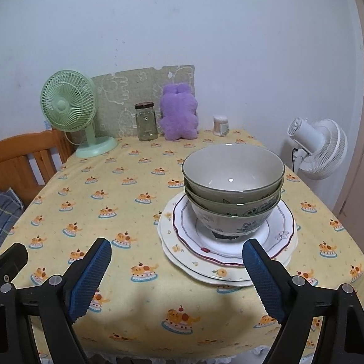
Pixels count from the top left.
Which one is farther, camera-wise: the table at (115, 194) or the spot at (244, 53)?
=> The spot at (244, 53), I'd say.
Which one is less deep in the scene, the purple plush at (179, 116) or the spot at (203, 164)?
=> the spot at (203, 164)
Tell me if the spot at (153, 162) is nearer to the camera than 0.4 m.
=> no
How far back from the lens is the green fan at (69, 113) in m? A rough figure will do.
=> Close to 0.50 m.
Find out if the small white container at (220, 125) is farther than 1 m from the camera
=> no
